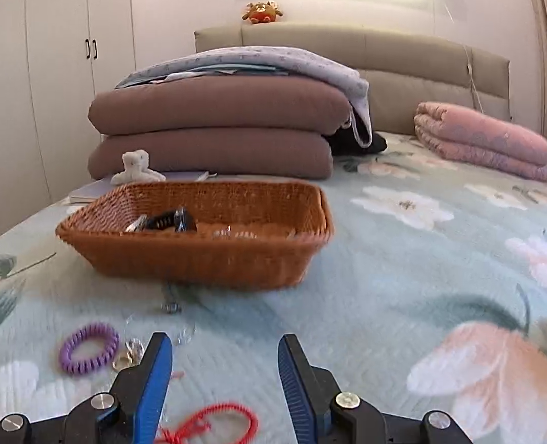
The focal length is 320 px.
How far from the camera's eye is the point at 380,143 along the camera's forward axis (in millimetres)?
984

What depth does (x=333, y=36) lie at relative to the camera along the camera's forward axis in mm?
1487

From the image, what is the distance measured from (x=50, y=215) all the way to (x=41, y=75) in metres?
1.104

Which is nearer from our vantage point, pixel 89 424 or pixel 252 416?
pixel 89 424

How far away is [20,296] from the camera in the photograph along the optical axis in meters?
0.267

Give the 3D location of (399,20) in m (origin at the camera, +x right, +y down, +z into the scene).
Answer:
(0.810, -1.241, 1.519)

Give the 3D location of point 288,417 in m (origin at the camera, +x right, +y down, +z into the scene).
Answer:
(0.013, 0.121, 0.169)

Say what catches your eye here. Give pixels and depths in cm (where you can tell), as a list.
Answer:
- pink quilt (487,145)
- red string bracelet (222,428)
- brown wicker basket (197,258): 27.3 cm
- black hair clip (167,220)
- purple spiral hair tie (87,347)
- fluffy white clip (138,166): 58.8 cm

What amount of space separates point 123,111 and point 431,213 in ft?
2.300

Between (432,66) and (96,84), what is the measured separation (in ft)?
6.213

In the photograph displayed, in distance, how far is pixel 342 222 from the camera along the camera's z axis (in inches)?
18.07

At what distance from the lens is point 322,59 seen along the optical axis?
972mm

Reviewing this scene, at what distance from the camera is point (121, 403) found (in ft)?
0.213

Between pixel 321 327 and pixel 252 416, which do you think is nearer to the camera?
pixel 252 416

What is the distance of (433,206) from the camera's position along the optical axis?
0.555 m

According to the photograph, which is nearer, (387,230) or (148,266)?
(148,266)

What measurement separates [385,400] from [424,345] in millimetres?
71

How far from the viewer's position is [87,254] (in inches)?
11.39
